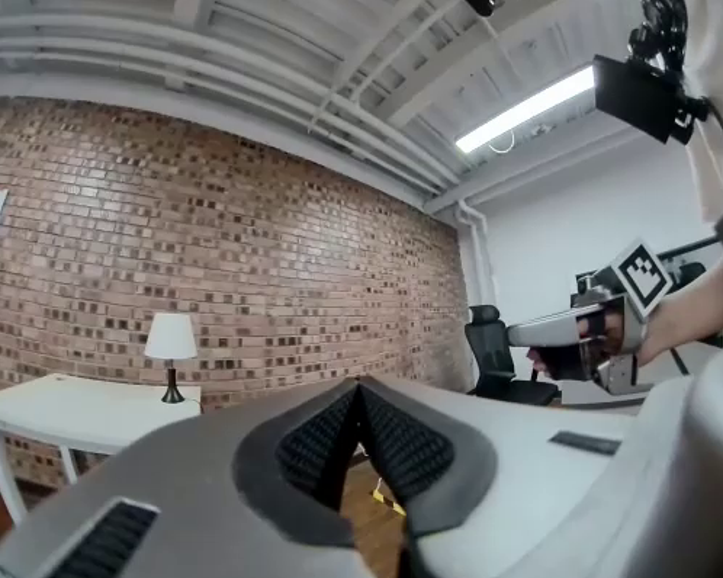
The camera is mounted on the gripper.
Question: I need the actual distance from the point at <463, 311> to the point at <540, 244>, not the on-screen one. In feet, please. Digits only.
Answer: 4.0

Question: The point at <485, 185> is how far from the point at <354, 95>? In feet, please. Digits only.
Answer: 5.0

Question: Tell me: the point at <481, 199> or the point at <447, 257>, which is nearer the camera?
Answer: point at <481, 199>

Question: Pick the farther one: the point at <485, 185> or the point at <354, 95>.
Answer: point at <485, 185>

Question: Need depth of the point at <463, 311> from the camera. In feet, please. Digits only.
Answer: 8.7

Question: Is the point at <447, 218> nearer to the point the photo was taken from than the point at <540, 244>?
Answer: No.

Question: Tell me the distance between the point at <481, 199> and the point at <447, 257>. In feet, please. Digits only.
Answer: 2.6

